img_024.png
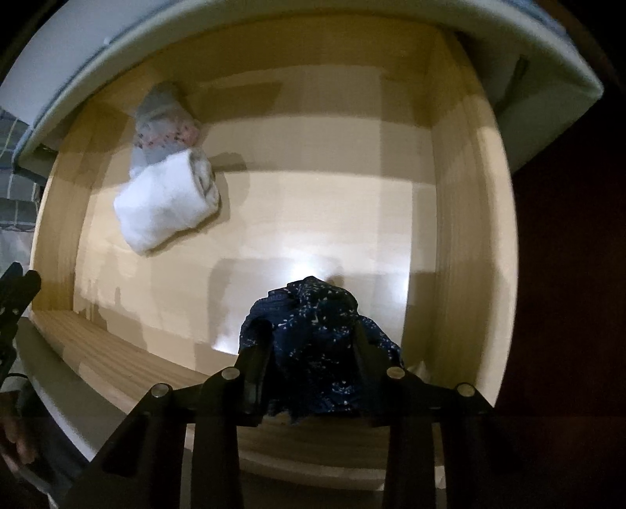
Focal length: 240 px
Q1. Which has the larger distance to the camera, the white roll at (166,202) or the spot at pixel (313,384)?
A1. The white roll at (166,202) is further.

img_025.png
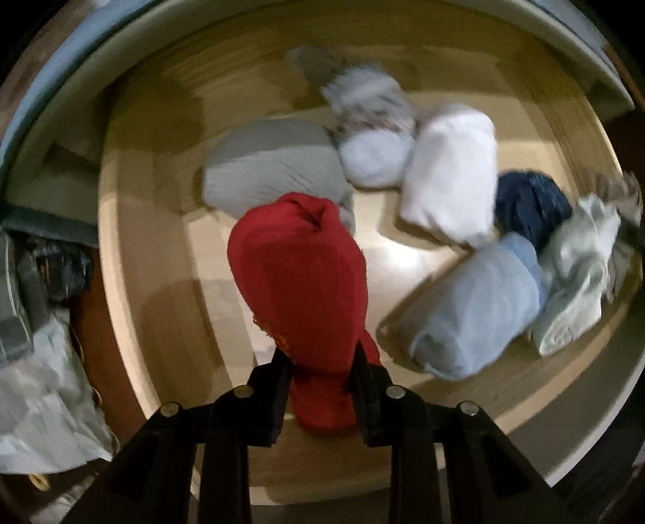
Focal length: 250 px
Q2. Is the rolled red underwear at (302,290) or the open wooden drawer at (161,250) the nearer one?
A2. Pretty sure it's the rolled red underwear.

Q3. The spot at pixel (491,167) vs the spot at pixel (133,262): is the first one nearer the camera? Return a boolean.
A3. false

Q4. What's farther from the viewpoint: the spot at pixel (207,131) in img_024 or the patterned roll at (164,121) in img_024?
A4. The spot at pixel (207,131) in img_024, it's more distant.

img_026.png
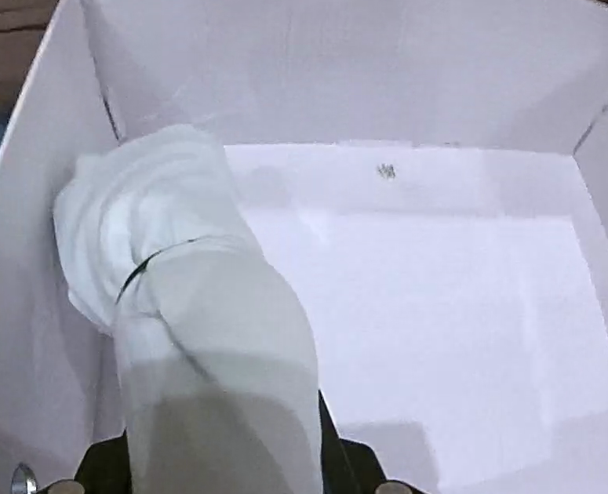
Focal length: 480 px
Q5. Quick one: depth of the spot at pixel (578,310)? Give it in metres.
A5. The spot at pixel (578,310) sits about 0.225 m away.

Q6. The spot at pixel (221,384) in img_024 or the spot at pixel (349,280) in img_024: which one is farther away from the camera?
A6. The spot at pixel (349,280) in img_024 sits farther back.

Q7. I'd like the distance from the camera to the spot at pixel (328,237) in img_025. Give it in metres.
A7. Approximately 0.084 m.

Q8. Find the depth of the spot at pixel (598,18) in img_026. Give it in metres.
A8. Around 0.192 m.

